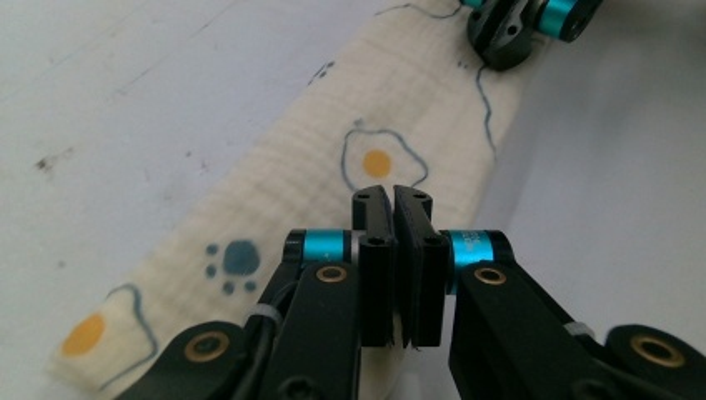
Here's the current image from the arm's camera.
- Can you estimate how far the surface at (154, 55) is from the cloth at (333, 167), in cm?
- 11.7 cm
